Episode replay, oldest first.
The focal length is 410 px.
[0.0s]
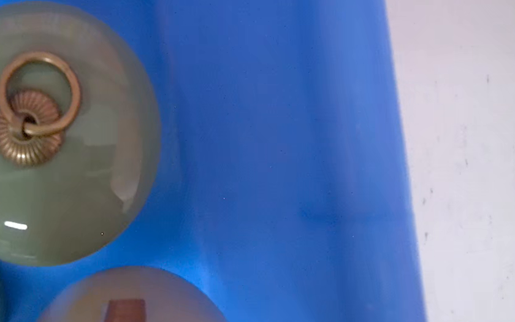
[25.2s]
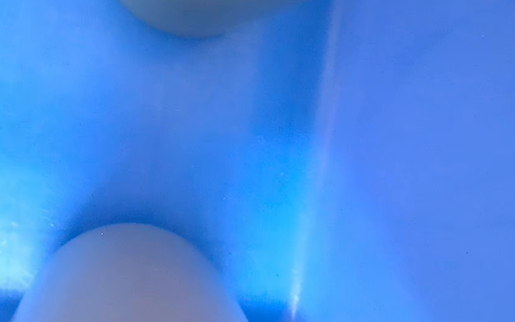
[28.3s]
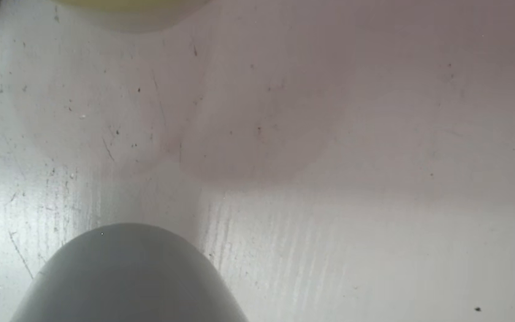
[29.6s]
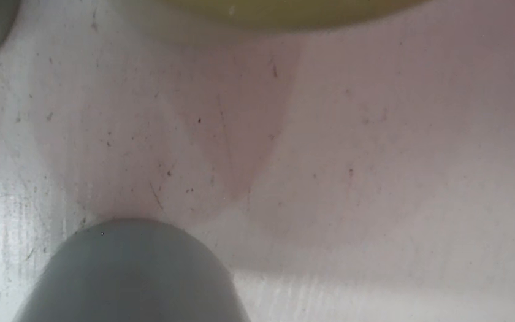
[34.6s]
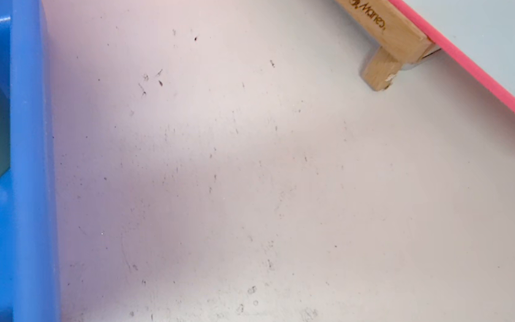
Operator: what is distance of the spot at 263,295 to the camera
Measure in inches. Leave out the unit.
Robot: 11.4
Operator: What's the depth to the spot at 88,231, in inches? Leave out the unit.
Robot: 11.4
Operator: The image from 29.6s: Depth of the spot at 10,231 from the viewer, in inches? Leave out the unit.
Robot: 5.1
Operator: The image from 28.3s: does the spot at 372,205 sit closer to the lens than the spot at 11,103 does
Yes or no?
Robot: no
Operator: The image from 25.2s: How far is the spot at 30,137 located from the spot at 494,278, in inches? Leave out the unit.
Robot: 5.7
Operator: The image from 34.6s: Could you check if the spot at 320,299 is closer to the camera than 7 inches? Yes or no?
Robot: no
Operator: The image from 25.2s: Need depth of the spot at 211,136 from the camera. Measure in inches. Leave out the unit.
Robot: 6.5
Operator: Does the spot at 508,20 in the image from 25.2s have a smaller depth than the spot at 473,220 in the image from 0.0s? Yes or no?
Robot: yes
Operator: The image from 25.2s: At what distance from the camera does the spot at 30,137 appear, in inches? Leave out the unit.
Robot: 5.5
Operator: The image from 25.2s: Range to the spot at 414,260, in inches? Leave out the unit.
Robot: 5.3
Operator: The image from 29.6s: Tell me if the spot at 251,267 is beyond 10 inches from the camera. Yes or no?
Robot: no
